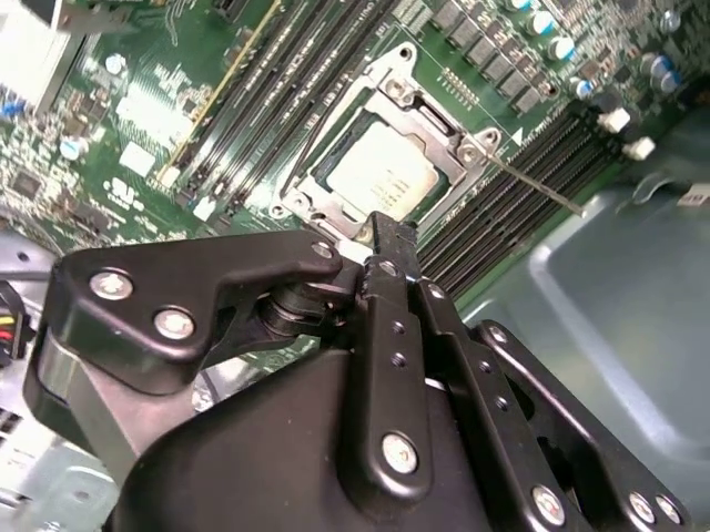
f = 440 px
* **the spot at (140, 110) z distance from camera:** 20 centimetres
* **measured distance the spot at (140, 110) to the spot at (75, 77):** 3 centimetres
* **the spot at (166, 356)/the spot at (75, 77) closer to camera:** the spot at (166, 356)
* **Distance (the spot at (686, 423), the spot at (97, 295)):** 17 centimetres
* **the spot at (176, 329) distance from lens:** 7 centimetres
